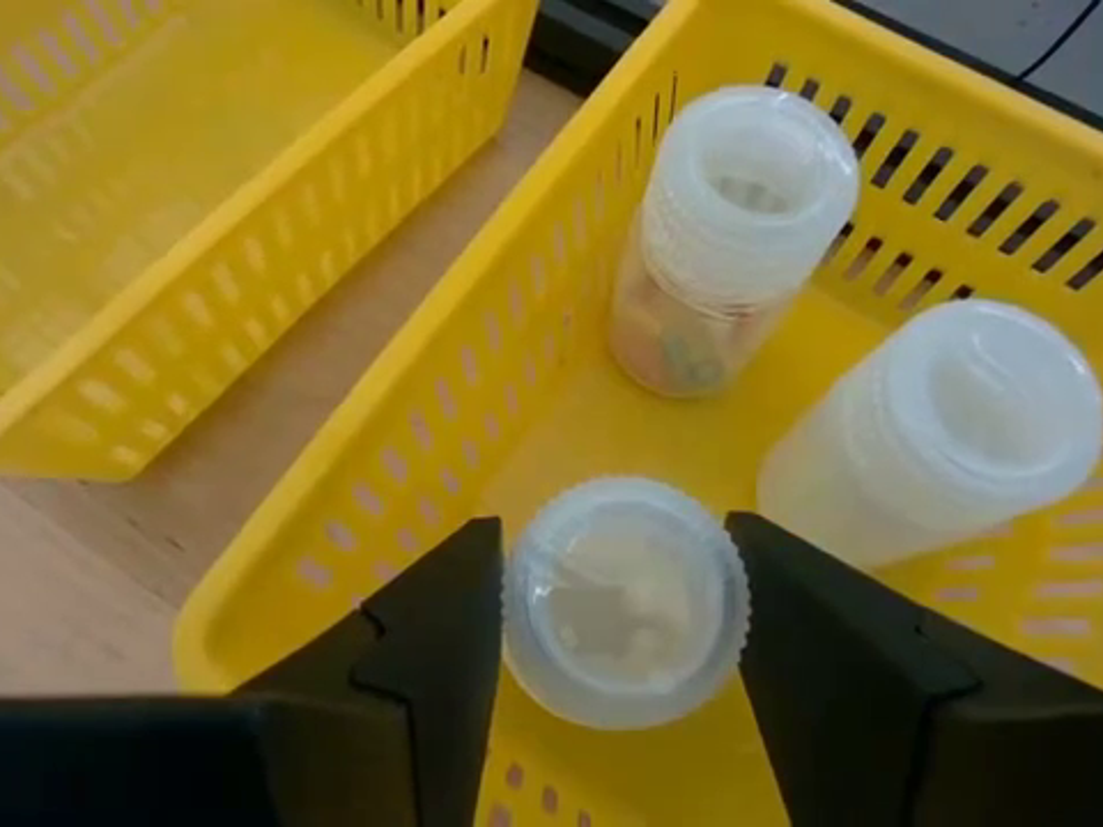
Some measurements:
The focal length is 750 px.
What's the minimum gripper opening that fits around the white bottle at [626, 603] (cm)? approximately 2.9 cm
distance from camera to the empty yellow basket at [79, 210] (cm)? approximately 17.4 cm
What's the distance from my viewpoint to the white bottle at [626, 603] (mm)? approximately 82 mm
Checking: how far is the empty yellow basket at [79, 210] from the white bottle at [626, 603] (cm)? approximately 16.6 cm
